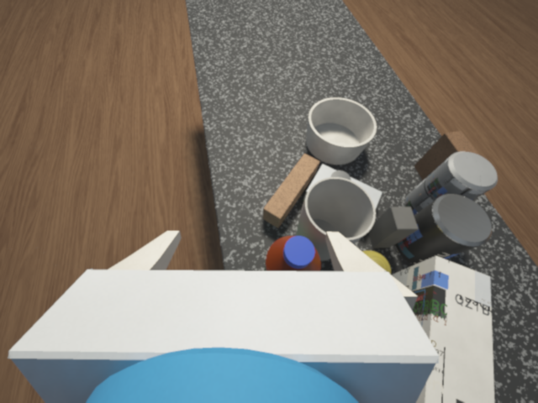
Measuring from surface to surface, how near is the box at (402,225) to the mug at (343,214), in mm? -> around 44 mm
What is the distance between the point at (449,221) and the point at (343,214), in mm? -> around 132 mm
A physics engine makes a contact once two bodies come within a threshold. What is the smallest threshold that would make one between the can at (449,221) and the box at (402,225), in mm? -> around 8 mm
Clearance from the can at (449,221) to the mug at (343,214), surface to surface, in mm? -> around 82 mm
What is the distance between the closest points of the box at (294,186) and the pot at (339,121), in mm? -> around 30 mm
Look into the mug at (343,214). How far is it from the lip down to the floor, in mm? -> around 114 mm
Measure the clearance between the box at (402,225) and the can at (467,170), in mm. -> around 55 mm
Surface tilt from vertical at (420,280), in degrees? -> around 0 deg
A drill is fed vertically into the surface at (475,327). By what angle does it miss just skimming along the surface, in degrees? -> around 90 deg
